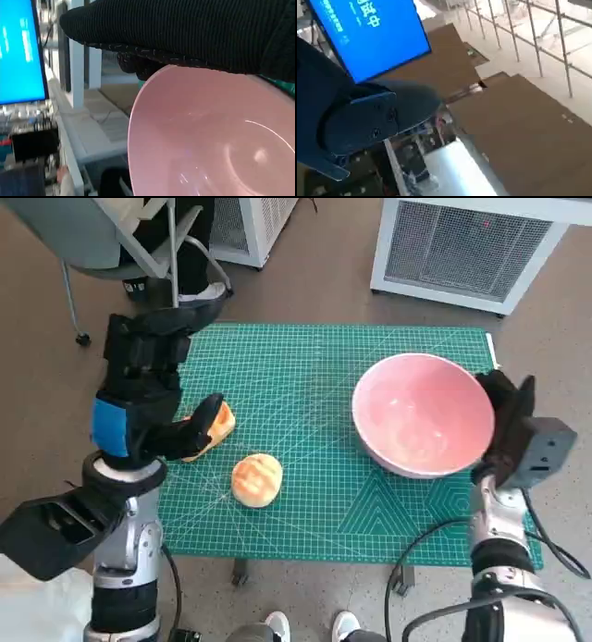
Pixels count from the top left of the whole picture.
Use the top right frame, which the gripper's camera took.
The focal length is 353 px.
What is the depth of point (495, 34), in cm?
530.7
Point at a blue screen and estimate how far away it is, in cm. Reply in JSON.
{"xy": [369, 25], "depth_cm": 134.6}
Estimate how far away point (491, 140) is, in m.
3.080
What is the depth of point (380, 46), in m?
1.388
